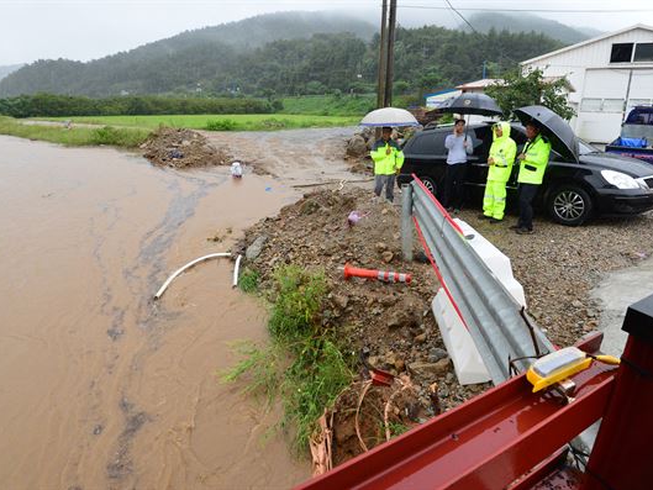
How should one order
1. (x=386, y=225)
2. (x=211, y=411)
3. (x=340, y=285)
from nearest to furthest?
(x=211, y=411) < (x=340, y=285) < (x=386, y=225)

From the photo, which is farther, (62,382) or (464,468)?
(62,382)

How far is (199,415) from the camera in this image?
4.29 m

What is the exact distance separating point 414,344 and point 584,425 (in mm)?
3219

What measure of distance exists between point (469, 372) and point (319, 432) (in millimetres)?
1275

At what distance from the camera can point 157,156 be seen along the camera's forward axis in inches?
745

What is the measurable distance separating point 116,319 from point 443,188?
19.3 ft

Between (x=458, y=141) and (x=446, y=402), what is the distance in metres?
5.44

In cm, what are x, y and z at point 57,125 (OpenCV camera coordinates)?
(-1968, -876, 3295)

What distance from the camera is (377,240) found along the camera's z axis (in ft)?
20.7

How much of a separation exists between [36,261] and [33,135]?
2513 centimetres

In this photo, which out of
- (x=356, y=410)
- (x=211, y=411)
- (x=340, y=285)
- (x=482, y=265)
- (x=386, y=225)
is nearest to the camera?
(x=482, y=265)

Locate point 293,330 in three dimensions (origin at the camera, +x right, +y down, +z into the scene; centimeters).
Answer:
(-36, 92, 500)

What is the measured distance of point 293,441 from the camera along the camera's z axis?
3.88m

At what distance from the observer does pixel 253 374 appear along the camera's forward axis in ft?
15.3

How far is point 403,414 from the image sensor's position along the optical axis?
11.5 feet

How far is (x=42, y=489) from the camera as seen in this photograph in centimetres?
363

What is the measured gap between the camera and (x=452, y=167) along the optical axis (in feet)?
26.7

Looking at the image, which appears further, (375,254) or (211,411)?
(375,254)

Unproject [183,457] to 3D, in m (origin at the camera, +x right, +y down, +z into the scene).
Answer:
(-1.21, 1.79, 3.86)

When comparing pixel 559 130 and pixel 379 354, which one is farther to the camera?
pixel 559 130

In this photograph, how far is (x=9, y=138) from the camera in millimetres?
28425

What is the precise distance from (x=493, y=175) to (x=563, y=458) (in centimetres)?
631
